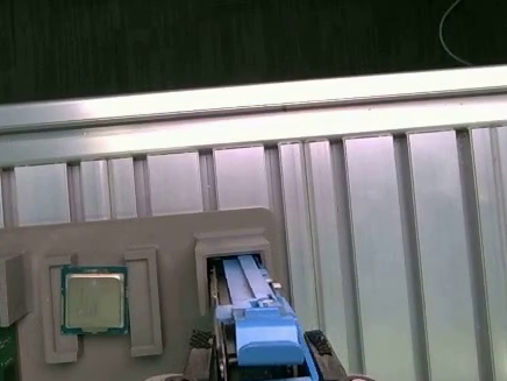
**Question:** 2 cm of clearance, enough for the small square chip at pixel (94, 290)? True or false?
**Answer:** false

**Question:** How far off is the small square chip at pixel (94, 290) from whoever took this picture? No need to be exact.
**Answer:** Maybe 25 cm.

